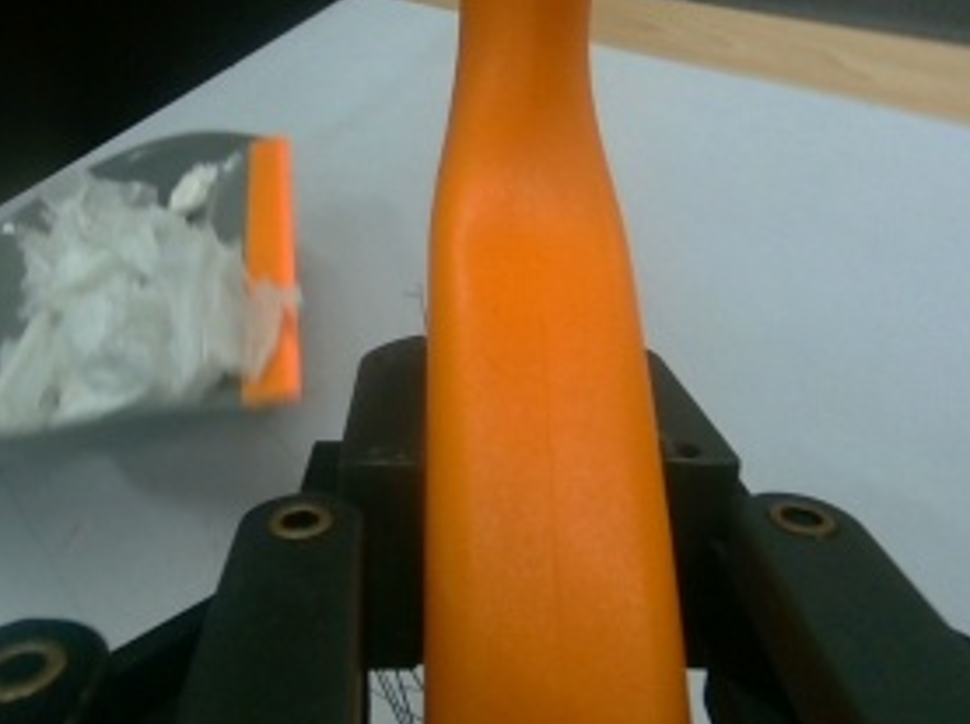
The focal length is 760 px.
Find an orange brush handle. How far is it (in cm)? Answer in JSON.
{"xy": [555, 648], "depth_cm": 6.7}
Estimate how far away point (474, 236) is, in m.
0.09
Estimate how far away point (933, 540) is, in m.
0.21
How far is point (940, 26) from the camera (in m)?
1.36
